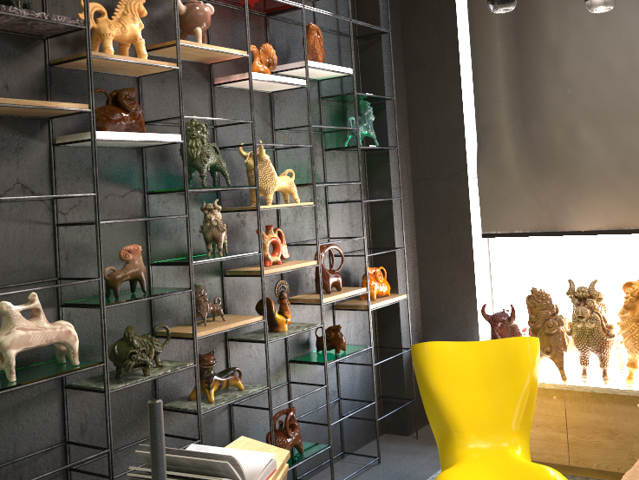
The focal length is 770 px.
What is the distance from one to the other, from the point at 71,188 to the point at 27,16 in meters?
0.78

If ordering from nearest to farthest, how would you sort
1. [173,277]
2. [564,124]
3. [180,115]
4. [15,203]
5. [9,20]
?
[9,20], [15,203], [180,115], [173,277], [564,124]

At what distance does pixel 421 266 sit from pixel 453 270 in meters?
0.25

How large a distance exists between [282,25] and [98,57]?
66.0 inches

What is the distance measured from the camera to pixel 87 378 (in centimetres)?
338

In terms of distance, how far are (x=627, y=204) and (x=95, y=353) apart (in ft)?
10.4

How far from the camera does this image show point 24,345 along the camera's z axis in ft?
9.58

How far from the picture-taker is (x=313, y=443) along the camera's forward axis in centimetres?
446

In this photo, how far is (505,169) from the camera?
502 centimetres

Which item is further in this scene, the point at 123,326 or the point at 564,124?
the point at 564,124

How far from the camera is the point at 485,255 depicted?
5.39 m

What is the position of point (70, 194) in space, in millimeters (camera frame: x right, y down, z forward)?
(-960, -177, 3005)

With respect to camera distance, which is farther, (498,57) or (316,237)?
(498,57)

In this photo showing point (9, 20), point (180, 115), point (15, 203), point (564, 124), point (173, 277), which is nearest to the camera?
point (9, 20)

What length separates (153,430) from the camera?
0.99 m

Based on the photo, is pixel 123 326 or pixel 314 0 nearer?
pixel 123 326

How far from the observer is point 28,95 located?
124 inches

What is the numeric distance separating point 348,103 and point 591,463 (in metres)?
2.64

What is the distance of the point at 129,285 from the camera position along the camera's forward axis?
3.59m

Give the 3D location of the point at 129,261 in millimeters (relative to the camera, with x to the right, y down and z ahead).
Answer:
(-824, 90, 3400)

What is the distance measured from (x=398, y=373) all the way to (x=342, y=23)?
2.41 meters

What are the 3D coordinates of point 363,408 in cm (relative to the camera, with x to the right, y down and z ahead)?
(27, 100, 469)

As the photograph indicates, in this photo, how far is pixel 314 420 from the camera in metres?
4.74
